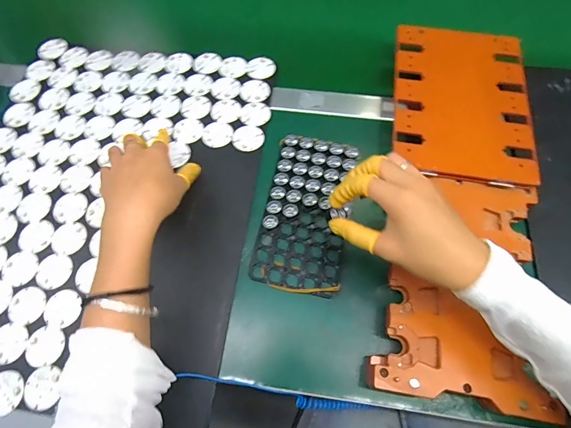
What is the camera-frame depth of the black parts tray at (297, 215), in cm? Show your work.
Edges: (313, 137), (290, 292)
Real span across the line of sight ≈ 18.8 cm
Apparent span = sqrt((313 - 290)^2 + (292 - 137)^2) = 157 px
Focal length ≈ 350 px
Depth = focal length * real span / apparent span = 350 * 18.8 / 157 = 41.9 cm
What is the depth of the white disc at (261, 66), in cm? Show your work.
Edges: (246, 68), (276, 68)
Real span across the line of sight ≈ 4.3 cm
Apparent span = 276 - 246 = 30 px
Depth = focal length * real span / apparent span = 350 * 4.3 / 30 = 50.2 cm
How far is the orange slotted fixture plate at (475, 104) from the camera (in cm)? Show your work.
Edges: (466, 31), (466, 178)
Real span across the line of sight ≈ 18.5 cm
Apparent span = 178 - 31 = 147 px
Depth = focal length * real span / apparent span = 350 * 18.5 / 147 = 44.0 cm
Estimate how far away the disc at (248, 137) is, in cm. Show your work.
Edges: (232, 138), (265, 138)
Real span across the line of sight ≈ 4.3 cm
Apparent span = 265 - 232 = 33 px
Depth = focal length * real span / apparent span = 350 * 4.3 / 33 = 45.6 cm
